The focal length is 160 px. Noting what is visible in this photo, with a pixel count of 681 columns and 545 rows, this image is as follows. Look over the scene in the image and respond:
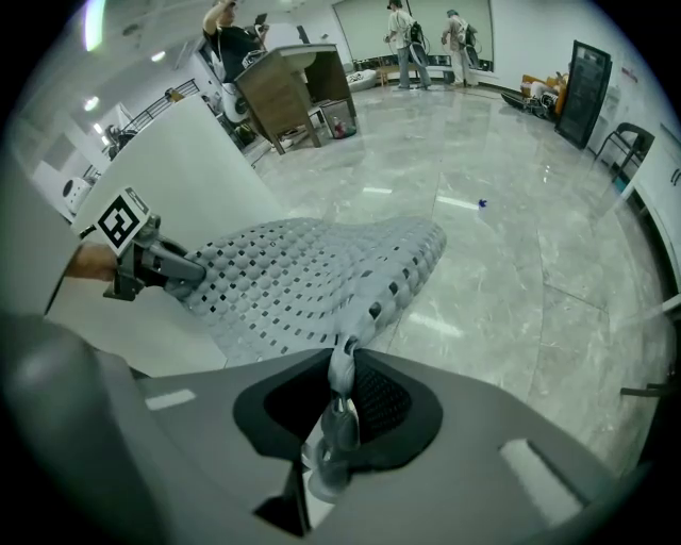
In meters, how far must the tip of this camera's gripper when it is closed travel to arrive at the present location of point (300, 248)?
0.20

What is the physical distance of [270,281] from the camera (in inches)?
9.55

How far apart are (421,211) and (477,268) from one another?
0.26 metres

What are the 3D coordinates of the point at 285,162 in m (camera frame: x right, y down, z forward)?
(-0.470, -0.854, 1.102)

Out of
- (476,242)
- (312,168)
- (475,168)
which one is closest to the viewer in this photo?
(476,242)

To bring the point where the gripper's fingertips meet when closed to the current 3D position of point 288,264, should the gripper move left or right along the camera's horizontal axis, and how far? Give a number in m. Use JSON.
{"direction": "left", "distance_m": 0.086}

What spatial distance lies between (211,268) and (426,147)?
1.05 metres

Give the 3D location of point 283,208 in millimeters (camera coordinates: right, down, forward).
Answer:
(-315, -316, 771)

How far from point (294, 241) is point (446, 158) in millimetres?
834

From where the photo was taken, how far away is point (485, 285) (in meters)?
0.35

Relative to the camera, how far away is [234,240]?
0.24 m

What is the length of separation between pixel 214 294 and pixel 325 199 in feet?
2.00

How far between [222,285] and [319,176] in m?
0.81

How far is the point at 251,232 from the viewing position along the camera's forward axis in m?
0.26

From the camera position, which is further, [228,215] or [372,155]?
[372,155]

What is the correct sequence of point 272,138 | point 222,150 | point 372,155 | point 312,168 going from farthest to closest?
point 272,138 → point 312,168 → point 372,155 → point 222,150

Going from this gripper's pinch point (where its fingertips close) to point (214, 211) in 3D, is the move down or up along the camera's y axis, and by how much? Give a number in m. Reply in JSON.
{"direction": "up", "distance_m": 0.205}

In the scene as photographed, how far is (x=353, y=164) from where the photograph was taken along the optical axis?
77.6 cm

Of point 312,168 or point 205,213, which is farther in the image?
point 312,168

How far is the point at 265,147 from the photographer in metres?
1.67

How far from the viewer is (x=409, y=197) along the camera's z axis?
21.92 inches

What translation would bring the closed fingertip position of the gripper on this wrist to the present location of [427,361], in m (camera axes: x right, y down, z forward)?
(0.200, 0.163, 0.214)

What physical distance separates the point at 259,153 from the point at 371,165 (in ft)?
5.71

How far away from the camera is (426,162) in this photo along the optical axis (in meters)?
0.63

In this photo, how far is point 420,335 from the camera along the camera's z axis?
35.0cm

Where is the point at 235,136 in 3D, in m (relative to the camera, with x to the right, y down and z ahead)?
(-2.140, -2.604, 2.248)

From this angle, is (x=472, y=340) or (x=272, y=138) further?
(x=272, y=138)
